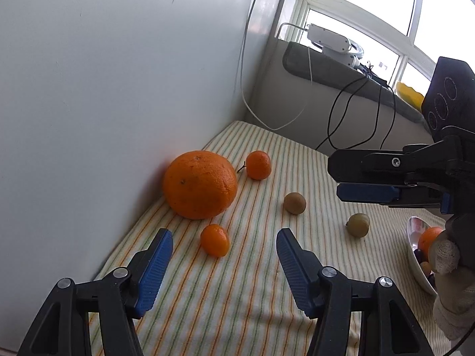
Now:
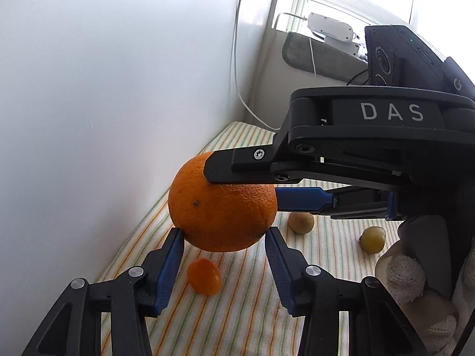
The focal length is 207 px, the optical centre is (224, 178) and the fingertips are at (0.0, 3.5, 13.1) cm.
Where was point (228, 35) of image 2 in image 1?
[237, 44]
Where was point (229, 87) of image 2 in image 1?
[234, 90]
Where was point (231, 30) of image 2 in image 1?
[241, 39]
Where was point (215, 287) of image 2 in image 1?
[225, 248]
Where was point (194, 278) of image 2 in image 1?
[208, 239]
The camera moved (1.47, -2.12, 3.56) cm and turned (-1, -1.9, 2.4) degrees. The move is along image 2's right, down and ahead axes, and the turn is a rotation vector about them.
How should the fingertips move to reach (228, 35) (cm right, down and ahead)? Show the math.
Match in image 1: (237, 44)
Lens distortion: too large to triangulate
Depth ~ 20.3 cm
Right of the camera ~ 0.4 cm
Down from the camera ~ -17.0 cm
Offset = (right, down, depth) - fingertips = (0.4, -17.0, 20.3) - (0.0, 3.5, 13.1) = (0.4, -20.5, 7.2) cm
Is that point where the fingertips would close? no
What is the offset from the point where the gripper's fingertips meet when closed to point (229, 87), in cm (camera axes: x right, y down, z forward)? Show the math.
Match in image 1: (234, 90)
Lens distortion: small
With the camera's turn undone = (234, 90) rotated by (1, 1.9, -2.4) degrees = (237, 85)
Shift in x = 237 - 229 = 8 px, too small to triangulate
Depth ~ 28.7 cm
Right of the camera ~ 0.7 cm
Down from the camera ~ -13.7 cm
Offset = (right, down, depth) - fingertips = (0.7, -13.7, 28.7) - (0.0, 3.5, 13.1) = (0.7, -17.2, 15.6) cm
Is that point where the fingertips would close? no
